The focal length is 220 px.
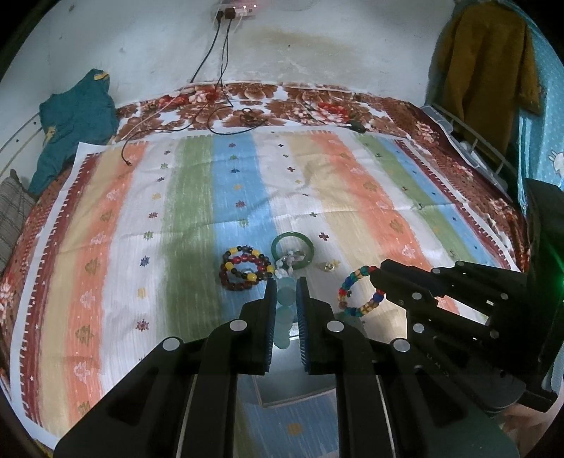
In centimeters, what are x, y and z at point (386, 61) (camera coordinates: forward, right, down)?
(78.9, 53.7, -91.2)

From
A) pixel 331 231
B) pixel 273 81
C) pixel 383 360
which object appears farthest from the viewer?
pixel 273 81

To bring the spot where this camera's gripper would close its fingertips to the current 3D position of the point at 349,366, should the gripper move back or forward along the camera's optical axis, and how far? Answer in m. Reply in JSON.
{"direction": "back", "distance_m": 0.073}

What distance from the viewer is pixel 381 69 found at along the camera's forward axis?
83.0cm

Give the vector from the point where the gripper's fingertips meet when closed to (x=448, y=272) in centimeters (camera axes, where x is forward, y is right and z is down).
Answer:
(0.1, 12.7, -0.4)

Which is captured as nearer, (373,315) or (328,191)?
(373,315)

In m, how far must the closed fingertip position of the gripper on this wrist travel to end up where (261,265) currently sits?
0.228

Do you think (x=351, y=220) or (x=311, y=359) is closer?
(x=311, y=359)

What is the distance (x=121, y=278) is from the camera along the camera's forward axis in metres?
0.289

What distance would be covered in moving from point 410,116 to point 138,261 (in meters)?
1.280

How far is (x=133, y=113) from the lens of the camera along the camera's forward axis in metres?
0.630

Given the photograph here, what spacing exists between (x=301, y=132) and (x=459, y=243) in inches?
23.84

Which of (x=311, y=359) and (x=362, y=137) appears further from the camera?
(x=362, y=137)

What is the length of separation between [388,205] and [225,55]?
881 mm

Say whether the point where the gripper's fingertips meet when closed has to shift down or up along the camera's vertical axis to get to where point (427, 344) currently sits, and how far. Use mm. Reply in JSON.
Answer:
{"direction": "down", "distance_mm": 22}

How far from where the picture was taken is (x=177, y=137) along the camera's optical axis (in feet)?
1.921

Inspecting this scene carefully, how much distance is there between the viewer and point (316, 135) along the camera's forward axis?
683 millimetres

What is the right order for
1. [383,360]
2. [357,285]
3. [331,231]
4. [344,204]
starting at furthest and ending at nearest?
[344,204], [331,231], [357,285], [383,360]

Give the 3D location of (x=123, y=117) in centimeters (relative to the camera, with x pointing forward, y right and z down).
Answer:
(61.2, -66.9, -47.4)

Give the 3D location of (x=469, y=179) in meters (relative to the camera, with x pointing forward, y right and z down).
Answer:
(0.709, 0.844, -0.246)

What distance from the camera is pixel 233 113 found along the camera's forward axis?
711 mm

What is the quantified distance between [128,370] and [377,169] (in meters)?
0.751

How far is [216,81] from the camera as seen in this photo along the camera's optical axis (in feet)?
2.482

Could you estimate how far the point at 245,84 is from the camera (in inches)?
30.87

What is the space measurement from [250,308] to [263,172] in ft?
1.497

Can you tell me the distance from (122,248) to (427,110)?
1544mm

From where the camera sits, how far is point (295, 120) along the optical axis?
737mm
